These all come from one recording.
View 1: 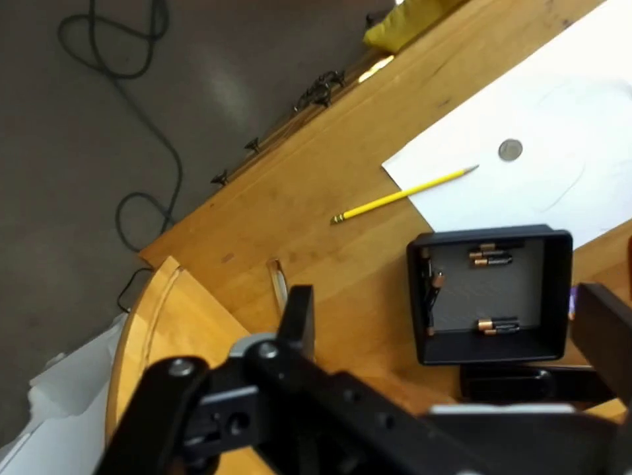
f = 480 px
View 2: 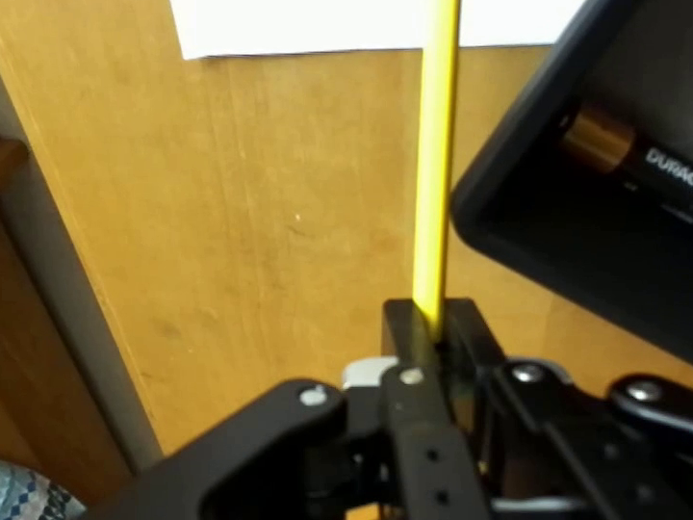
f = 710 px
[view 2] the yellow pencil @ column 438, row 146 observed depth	15 cm
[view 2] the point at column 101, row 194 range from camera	25 cm
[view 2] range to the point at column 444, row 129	14 cm
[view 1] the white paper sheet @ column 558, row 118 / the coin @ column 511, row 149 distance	5 cm
